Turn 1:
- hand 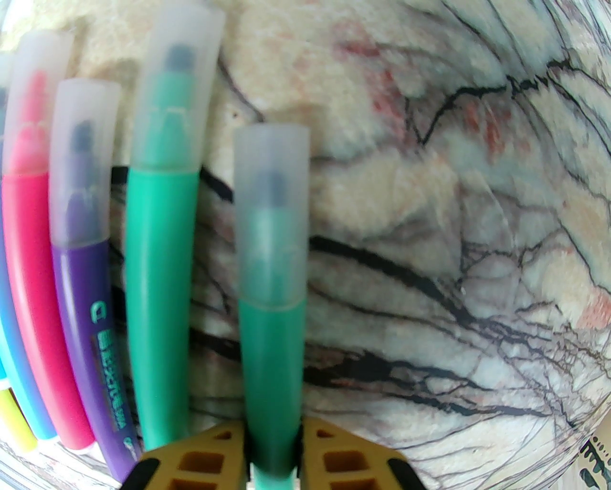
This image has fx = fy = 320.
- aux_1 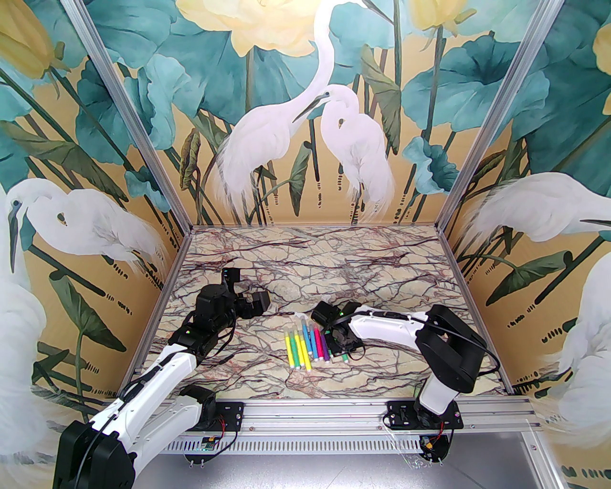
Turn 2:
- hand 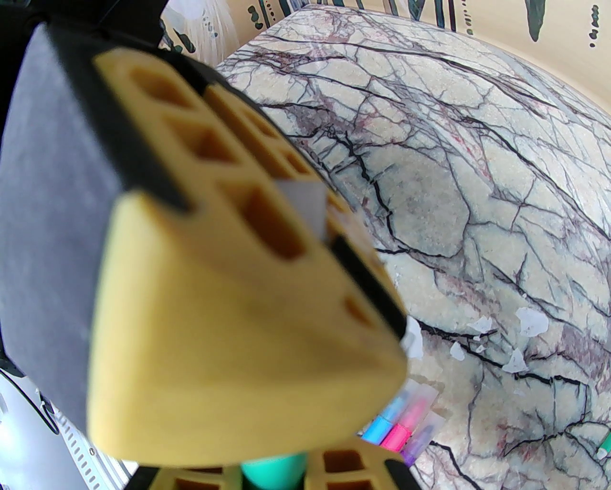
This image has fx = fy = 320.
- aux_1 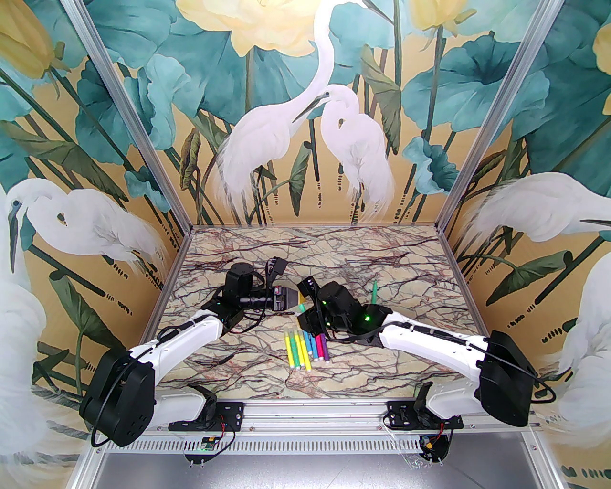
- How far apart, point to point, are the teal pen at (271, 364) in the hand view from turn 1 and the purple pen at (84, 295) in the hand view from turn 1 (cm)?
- Straight line: 4.5 cm.
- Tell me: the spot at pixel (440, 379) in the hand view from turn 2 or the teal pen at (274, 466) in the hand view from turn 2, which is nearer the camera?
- Closer: the teal pen at (274, 466) in the hand view from turn 2
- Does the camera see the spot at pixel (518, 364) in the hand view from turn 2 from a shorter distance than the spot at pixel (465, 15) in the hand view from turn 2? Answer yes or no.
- Yes
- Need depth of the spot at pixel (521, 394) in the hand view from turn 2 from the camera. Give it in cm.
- Estimated at 16.7 cm.
